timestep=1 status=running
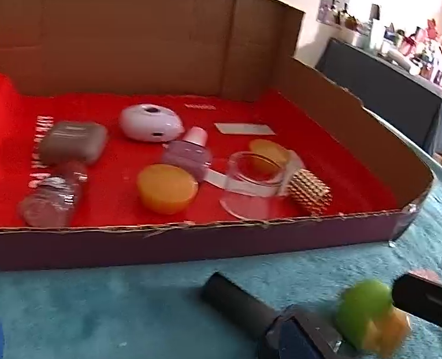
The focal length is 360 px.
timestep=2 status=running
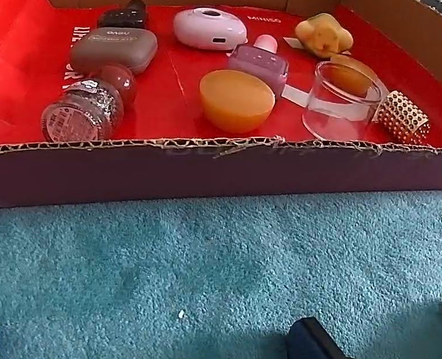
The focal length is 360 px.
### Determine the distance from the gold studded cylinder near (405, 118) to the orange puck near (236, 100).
roughly 111 mm

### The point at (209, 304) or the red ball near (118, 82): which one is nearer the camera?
the point at (209, 304)

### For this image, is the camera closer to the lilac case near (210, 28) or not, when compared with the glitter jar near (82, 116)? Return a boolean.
false

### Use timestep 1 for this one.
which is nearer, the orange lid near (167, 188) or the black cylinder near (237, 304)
the black cylinder

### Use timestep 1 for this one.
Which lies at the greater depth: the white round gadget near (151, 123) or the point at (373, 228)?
the white round gadget near (151, 123)

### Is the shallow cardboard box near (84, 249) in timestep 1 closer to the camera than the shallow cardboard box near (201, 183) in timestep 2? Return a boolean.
false

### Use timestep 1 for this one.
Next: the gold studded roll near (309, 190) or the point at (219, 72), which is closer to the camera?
the gold studded roll near (309, 190)

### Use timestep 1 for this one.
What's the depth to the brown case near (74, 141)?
roughly 245 mm

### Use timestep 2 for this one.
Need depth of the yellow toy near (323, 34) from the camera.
roughly 258 mm

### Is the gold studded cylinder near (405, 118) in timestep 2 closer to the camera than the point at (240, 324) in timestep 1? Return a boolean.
false

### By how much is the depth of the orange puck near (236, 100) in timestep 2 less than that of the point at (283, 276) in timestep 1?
47 mm

